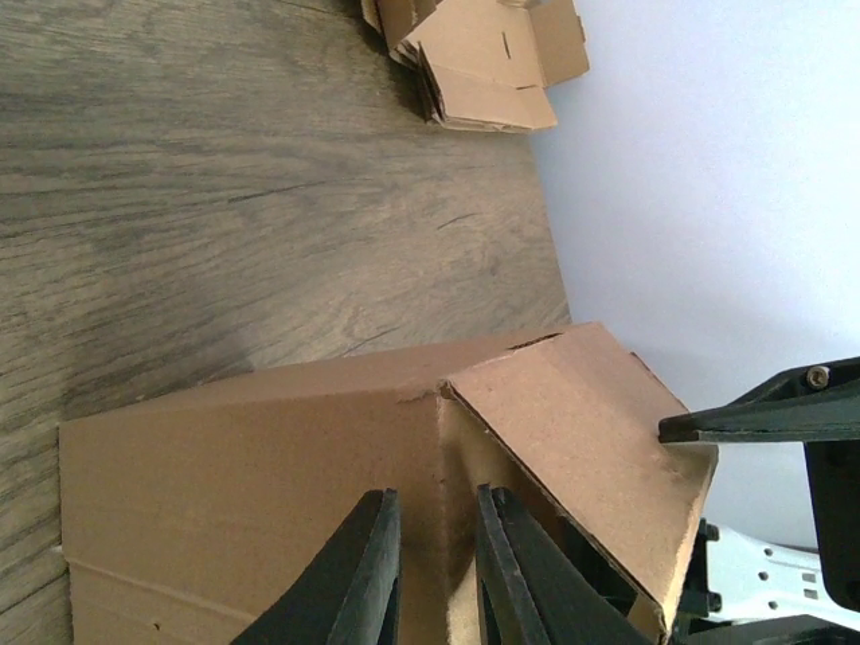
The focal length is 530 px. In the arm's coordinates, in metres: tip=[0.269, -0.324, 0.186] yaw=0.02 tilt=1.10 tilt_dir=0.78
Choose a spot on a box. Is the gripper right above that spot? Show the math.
Box: at (204, 493)
Where the gripper would land: (325, 509)
Gap right in the image ≈ 0.001 m
Gap up in the image ≈ 0.001 m
Image right, in the arm's axes = (cos(yaw), sin(yaw)) = (cos(0.02), sin(0.02)) = (1.000, 0.020)
Image up, in the arm's axes = (-sin(yaw), cos(yaw)) = (-0.020, 1.000)
Move = gap right × image right + gap up × image up = 0.001 × (1.000, 0.020) + 0.001 × (-0.020, 1.000) = (0.001, 0.001) m
Target = tip + move = (0.269, -0.324) + (0.001, 0.001) = (0.270, -0.323) m
Distance to move = √(0.001² + 0.001²) = 0.001 m
Lined up (within 0.02 m)? 0.001 < 0.02, so yes
